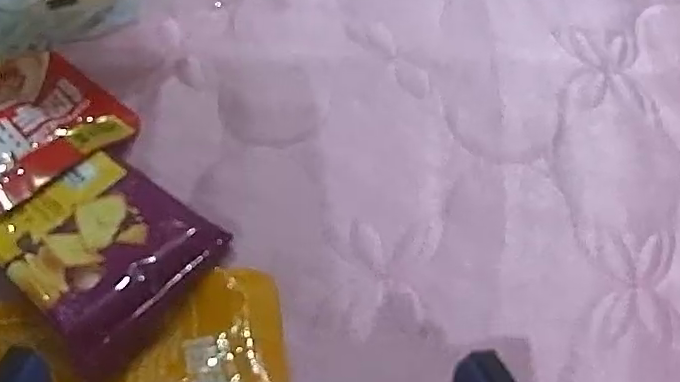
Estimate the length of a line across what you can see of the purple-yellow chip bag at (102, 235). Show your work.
Real size ≈ 4.3 cm
Opposite edges: (29, 297), (160, 188)
Apparent size = √((160 - 29)² + (297 - 188)²) = 170 px
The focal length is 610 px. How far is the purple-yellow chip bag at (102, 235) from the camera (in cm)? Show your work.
Depth = focal length · real size / apparent size = 610 · 4.3 / 170 = 15.4 cm
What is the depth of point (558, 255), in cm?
14.8
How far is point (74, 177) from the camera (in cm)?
15.7
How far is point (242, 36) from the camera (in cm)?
19.6
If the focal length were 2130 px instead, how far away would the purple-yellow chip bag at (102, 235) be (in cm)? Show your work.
Depth = focal length · real size / apparent size = 2130 · 4.3 / 170 = 53.9 cm
